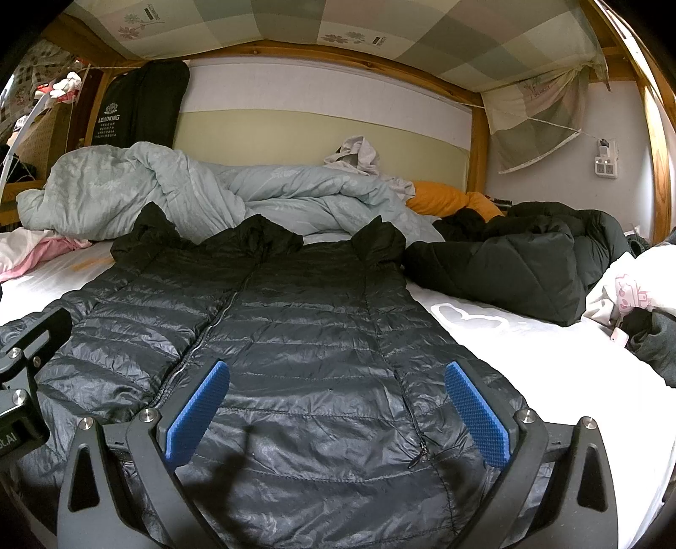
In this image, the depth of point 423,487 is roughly 11 cm.
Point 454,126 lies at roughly 109 cm from the camera.
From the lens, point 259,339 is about 25 cm away.
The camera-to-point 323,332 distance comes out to 26 cm.
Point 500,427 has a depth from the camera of 6 cm.
